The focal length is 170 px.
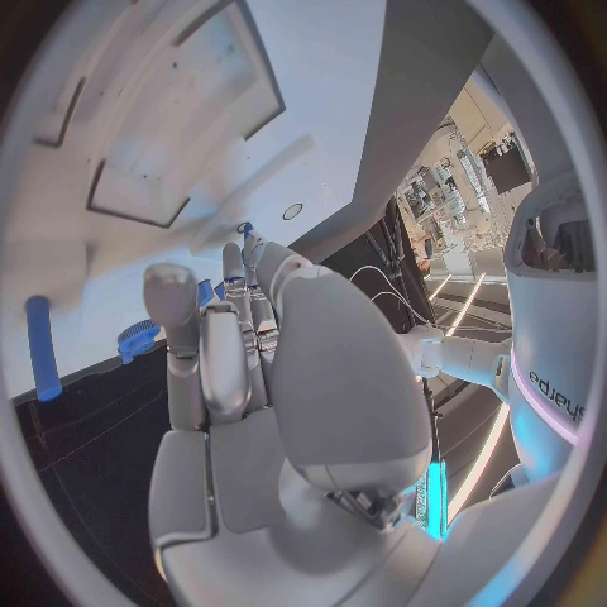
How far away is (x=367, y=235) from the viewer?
64.4 cm

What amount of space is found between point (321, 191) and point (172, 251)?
143 millimetres

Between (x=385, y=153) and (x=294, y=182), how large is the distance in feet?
0.39

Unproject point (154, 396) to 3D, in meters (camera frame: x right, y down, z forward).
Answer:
(-0.652, 0.343, 0.576)

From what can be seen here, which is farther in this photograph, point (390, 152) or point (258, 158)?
point (390, 152)

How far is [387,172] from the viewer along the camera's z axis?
20.1 cm

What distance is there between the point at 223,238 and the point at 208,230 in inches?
0.77

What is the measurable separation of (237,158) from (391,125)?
13.7cm

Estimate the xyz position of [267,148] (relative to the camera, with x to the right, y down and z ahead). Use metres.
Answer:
(-0.017, -0.069, 0.080)

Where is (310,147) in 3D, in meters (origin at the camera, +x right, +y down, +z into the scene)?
(0.009, -0.084, 0.096)

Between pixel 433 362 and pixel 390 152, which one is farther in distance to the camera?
pixel 433 362

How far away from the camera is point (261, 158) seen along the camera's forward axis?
0.08 m

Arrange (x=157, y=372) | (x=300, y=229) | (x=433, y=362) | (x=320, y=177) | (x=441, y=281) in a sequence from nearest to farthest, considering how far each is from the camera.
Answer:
(x=320, y=177) < (x=300, y=229) < (x=433, y=362) < (x=157, y=372) < (x=441, y=281)

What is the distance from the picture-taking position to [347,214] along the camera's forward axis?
28.7cm

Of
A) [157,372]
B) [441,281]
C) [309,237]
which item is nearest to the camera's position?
[309,237]

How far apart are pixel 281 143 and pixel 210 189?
4.5 centimetres

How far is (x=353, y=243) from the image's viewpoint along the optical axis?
2.162 ft

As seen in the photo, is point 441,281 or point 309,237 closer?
point 309,237

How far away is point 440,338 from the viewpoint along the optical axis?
14.24 inches

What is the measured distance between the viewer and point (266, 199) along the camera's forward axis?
4.72 inches

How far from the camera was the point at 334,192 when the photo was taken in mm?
180

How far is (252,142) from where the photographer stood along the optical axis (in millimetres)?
71

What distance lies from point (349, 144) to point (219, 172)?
103mm
